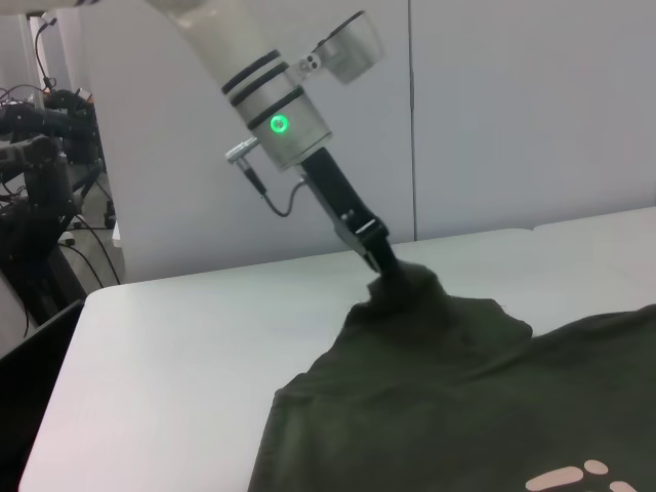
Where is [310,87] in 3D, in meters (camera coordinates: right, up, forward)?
(-0.031, 0.207, 0.802)

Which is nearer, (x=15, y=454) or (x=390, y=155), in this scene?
(x=15, y=454)

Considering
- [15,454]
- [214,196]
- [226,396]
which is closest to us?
[226,396]

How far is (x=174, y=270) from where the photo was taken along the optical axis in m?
0.845

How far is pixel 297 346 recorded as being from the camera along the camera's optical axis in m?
0.590

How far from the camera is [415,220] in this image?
88.6 cm

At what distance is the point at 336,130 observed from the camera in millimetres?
826

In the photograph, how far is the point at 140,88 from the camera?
30.14 inches

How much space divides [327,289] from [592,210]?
1.505 ft

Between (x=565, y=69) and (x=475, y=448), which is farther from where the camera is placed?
(x=565, y=69)

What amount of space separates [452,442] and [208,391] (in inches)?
8.33

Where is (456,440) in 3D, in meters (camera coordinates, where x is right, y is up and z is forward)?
(0.085, -0.132, 0.430)

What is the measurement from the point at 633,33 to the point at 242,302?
648 millimetres

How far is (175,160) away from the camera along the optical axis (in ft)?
2.626

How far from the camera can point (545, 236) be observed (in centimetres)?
84.5

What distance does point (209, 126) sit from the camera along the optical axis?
0.795 metres

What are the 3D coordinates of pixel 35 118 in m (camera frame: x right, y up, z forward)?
(-0.695, 0.303, 1.461)

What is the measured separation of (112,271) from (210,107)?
1310mm

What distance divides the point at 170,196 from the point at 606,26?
630 millimetres

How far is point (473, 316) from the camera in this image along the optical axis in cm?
60.7

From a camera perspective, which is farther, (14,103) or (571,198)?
(14,103)

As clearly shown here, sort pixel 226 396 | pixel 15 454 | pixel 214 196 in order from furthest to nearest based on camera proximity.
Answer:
pixel 214 196, pixel 15 454, pixel 226 396

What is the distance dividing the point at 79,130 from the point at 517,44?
1.154 metres
